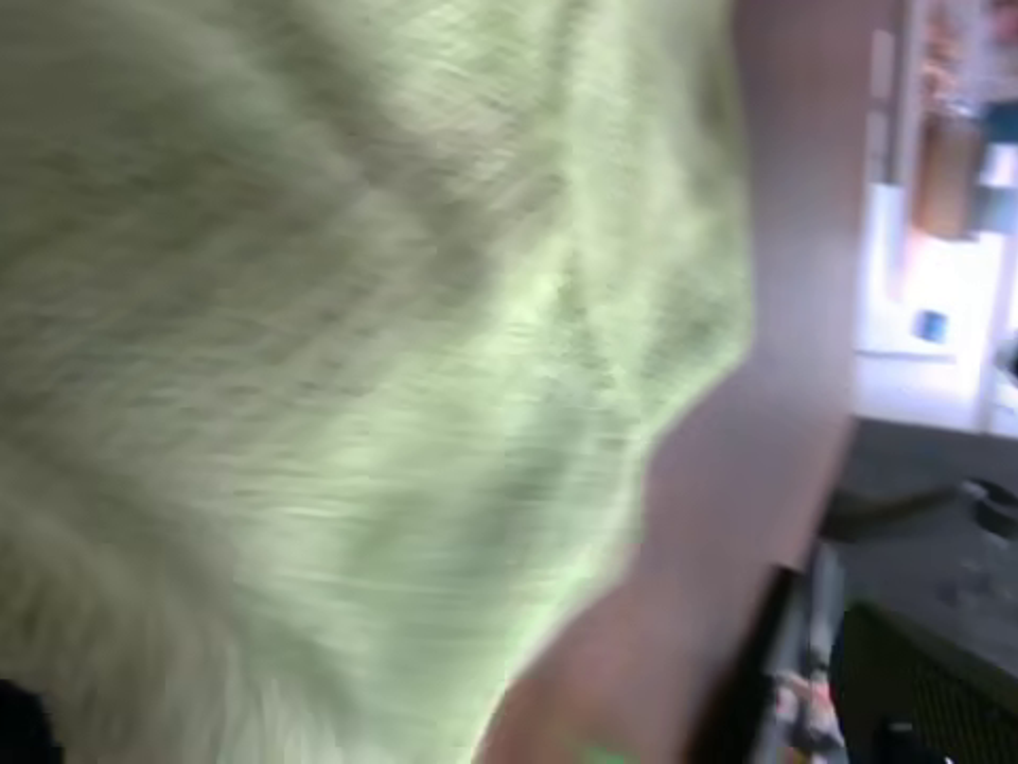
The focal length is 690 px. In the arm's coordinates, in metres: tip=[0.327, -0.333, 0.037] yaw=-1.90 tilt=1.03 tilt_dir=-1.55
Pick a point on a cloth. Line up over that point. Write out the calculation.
Cloth: at (253, 319)
Going straight down, the gripper lands at: (307, 561)
Offset right in the picture ≈ -0.004 m
Offset up in the picture ≈ 0.040 m
Picture right, in the arm's axes = (cos(yaw), sin(yaw)) = (cos(-1.90), sin(-1.90)) = (-0.323, -0.946)
Picture up, in the arm's axes = (-sin(yaw), cos(yaw)) = (0.946, -0.323)
Move = offset right × picture right + offset up × picture up = -0.004 × (-0.323, -0.946) + 0.040 × (0.946, -0.323) = (0.039, -0.009) m
New position = tip + move = (0.327, -0.333) + (0.039, -0.009) = (0.366, -0.342) m
Distance to move = √(0.039² + (-0.009)²) = 0.040 m
Lined up to begin with (within 0.02 m)? 0.040 ≥ 0.02, so no
